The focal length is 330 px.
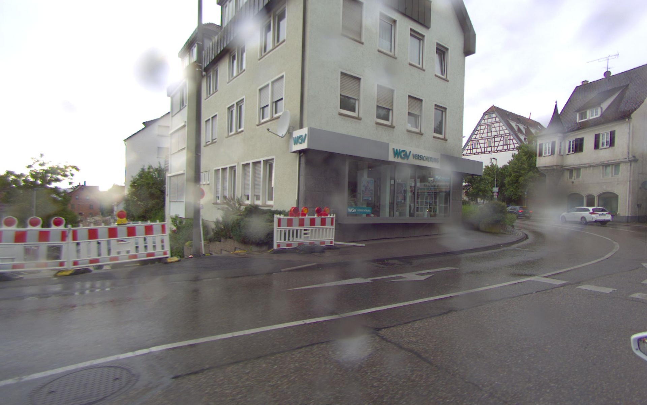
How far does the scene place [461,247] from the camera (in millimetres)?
11970

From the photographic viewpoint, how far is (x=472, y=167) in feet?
54.4

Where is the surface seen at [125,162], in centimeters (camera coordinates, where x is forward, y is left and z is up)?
(4196, 2535, 510)

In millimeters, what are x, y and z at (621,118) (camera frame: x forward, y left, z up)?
(30500, -27198, 7656)

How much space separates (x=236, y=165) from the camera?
1603 cm

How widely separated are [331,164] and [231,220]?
13.0 ft

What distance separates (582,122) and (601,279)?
118 ft

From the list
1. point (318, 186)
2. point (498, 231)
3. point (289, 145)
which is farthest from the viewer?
point (498, 231)

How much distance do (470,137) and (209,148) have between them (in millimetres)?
63126

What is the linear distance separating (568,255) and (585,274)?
3.11 meters

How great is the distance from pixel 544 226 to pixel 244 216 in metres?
40.5

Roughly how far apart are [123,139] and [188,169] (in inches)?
1061

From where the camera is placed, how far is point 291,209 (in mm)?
10316

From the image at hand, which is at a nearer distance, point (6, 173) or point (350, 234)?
point (350, 234)

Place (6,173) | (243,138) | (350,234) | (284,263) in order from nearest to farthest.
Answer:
1. (284,263)
2. (350,234)
3. (243,138)
4. (6,173)

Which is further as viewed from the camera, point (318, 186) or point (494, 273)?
point (494, 273)

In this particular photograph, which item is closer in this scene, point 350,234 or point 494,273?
point 350,234

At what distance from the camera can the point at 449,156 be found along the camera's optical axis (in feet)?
50.9

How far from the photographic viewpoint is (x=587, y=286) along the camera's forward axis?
21.1ft

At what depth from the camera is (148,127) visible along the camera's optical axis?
4273 cm

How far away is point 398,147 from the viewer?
13.1m

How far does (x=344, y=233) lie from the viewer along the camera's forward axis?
12417mm

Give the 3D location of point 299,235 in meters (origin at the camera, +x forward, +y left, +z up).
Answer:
(10.39, 0.82, -0.90)
